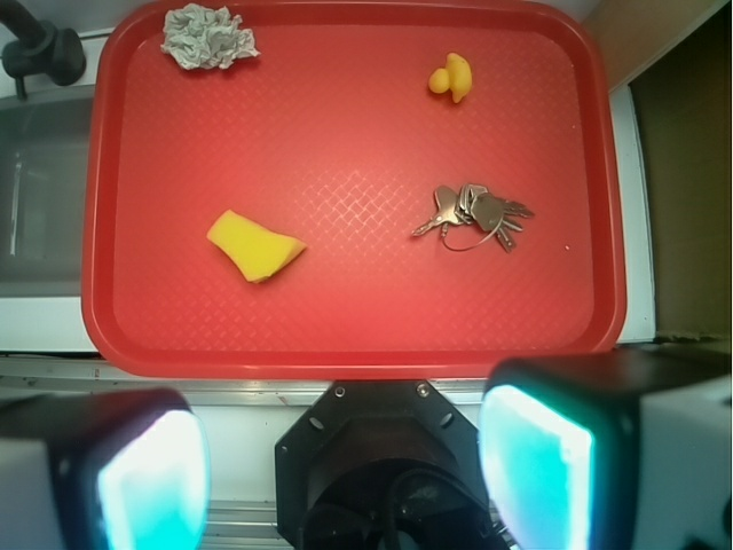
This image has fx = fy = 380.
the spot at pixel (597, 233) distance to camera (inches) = 11.5
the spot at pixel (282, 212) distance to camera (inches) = 11.6
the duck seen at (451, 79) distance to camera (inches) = 11.1
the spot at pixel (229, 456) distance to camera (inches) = 11.2
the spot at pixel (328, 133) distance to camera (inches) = 11.8
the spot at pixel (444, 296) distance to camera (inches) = 11.5
